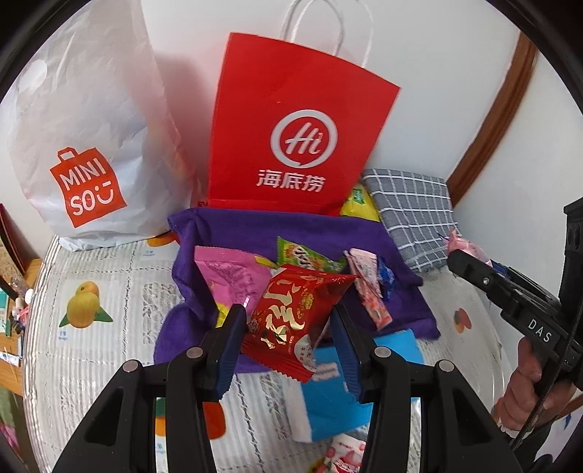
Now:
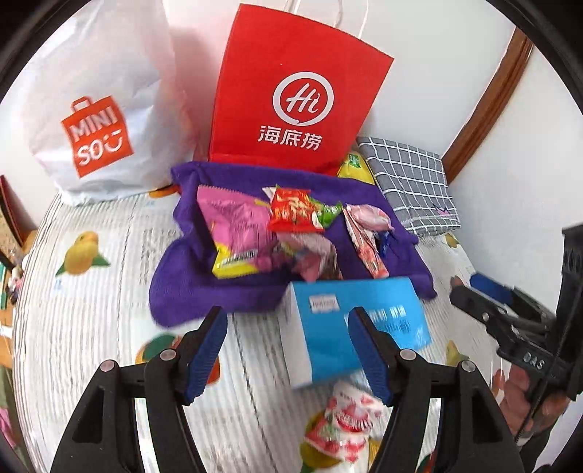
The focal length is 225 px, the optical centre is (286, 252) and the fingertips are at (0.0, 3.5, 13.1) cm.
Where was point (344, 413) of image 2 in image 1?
[343, 461]
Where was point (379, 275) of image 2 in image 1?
[382, 323]
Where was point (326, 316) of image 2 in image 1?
[326, 382]
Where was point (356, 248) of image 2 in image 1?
[360, 296]
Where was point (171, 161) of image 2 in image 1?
[167, 208]
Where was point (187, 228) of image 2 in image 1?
[187, 293]
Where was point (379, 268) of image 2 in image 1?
[383, 316]
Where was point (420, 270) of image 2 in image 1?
[424, 313]
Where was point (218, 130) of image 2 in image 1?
[214, 175]
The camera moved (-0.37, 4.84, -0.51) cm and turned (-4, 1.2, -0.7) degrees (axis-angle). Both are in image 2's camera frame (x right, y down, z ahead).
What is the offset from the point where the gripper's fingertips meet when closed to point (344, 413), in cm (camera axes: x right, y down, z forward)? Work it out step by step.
Match in image 1: (343, 461)
Lens distortion: too large to triangulate
Estimated depth ≈ 16.8 cm
Right of the camera ≈ 5.5 cm
Down from the camera ≈ 15.3 cm
From the fingertips = (right, down, depth) - fingertips = (5.5, 15.3, 16.8) - (0.0, 3.5, 13.1) = (5.5, 11.8, 3.7) cm
Is that point where the fingertips would close? no
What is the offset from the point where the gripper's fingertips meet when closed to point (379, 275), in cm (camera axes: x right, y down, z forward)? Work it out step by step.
Match in image 1: (382, 323)
Lens distortion: too large to triangulate
Estimated depth ≈ 29.5 cm
Right of the camera ≈ 13.0 cm
Down from the camera ≈ 3.3 cm
From the fingertips = (right, down, depth) - fingertips = (13.0, 3.3, 29.5) - (0.0, 3.5, 13.1) = (13.0, -0.2, 16.4) cm
Is that point where the fingertips would close? no
